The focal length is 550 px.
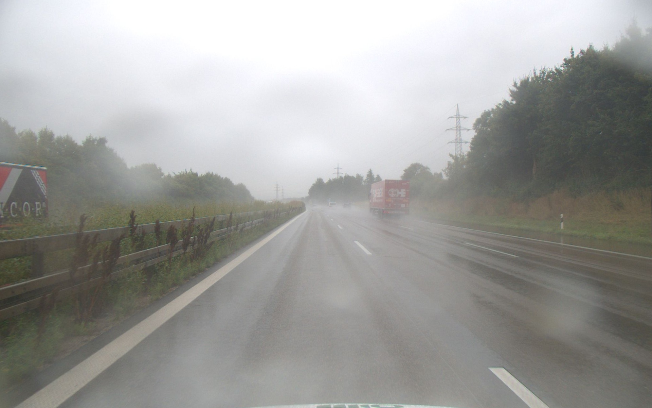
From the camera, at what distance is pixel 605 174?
38970 mm

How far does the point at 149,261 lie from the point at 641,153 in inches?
1468

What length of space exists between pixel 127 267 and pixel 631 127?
33.5 meters

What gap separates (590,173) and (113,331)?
144 ft

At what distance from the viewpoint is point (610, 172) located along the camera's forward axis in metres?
38.7

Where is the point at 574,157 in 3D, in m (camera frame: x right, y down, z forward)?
(18.75, -3.18, 42.33)

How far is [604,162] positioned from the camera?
41162 mm

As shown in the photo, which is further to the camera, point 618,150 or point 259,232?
point 618,150

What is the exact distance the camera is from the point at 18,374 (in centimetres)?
467

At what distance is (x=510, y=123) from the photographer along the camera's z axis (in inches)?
2130

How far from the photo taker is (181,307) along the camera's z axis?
8175 mm

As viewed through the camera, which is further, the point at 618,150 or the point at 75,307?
the point at 618,150

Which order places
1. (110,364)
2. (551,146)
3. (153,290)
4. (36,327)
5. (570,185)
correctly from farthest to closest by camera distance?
(551,146) > (570,185) > (153,290) > (36,327) > (110,364)

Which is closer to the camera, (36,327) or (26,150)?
(36,327)

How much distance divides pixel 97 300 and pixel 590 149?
43.9 metres

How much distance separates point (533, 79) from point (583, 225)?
78.8 feet

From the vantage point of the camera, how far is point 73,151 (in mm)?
73881

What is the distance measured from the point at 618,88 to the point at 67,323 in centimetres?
3494

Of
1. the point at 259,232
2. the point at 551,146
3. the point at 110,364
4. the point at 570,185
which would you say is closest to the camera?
the point at 110,364

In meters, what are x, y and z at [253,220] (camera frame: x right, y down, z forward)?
(-3.90, 0.94, 27.33)

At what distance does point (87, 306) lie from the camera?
7.05 m

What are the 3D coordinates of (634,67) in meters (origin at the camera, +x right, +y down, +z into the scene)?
(19.57, -8.20, 35.40)

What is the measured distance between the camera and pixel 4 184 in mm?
28181
